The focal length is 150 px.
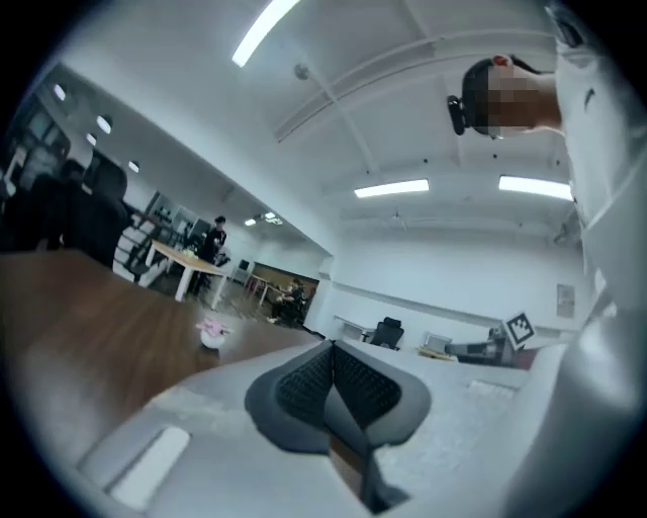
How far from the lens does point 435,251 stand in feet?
8.310

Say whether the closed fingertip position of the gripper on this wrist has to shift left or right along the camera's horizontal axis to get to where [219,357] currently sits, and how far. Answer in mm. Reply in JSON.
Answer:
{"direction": "left", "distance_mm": 278}

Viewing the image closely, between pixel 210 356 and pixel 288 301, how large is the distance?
317.6 cm

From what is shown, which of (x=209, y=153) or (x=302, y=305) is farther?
(x=302, y=305)

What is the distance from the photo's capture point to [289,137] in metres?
2.276

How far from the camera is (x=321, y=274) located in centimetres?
391.3

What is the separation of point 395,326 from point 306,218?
9.092 ft

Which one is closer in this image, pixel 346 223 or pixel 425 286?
pixel 425 286

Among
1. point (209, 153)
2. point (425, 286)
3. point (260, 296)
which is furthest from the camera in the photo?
point (260, 296)

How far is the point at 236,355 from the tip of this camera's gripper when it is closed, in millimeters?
406

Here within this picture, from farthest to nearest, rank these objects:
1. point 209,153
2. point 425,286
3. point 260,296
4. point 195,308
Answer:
1. point 260,296
2. point 425,286
3. point 209,153
4. point 195,308

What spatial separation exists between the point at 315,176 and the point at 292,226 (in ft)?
4.250

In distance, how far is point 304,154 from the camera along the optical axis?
105.50 inches

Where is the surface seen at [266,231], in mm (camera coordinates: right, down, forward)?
(-2394, -1253, 5758)

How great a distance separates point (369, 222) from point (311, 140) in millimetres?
2115

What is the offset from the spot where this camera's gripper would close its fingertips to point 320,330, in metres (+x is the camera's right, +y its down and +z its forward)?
(-0.143, 1.558, 3.339)

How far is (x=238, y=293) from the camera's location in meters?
4.313

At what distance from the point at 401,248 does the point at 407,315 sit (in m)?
1.345

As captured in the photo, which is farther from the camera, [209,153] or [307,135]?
[307,135]

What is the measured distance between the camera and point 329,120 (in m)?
1.839

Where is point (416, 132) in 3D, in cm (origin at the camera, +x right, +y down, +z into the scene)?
(124.0, -181.8, 155.0)

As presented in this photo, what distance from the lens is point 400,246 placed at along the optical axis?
9.884 feet

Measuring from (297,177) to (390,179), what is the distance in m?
1.811

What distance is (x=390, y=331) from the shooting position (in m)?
2.465

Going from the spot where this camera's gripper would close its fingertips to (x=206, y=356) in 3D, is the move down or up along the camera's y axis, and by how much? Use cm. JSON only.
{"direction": "down", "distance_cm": 17.4}

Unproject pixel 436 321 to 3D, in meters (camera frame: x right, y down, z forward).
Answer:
(1.855, 0.993, 2.169)

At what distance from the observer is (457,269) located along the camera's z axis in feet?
7.132
